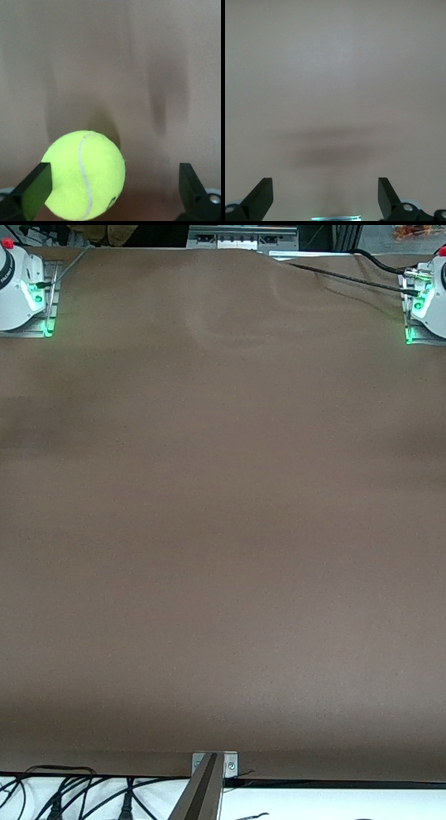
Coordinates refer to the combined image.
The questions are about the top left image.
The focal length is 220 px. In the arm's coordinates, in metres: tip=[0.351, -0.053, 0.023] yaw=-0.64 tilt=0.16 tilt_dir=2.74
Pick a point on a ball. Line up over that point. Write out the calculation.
Ball: at (86, 175)
Where the gripper would land: (117, 168)
Error right in the picture ≈ -0.016 m
Error up in the picture ≈ 0.007 m (measured parallel to the ground, though from here the point appears below the landing spot)
Picture right, in the arm's axes = (cos(yaw), sin(yaw)) = (cos(-0.64), sin(-0.64)) = (0.802, -0.597)
Picture up, in the arm's axes = (-sin(yaw), cos(yaw)) = (0.597, 0.802)
Move = error right · picture right + error up · picture up = -0.016 · (0.802, -0.597) + 0.007 · (0.597, 0.802) = (-0.009, 0.015) m
Goal = tip + move = (0.351, -0.053) + (-0.009, 0.015) = (0.342, -0.038) m
Length of the move = √((-0.009)² + 0.015²) = 0.017 m
Already lined up (within 0.02 m)? 0.017 < 0.02, so yes
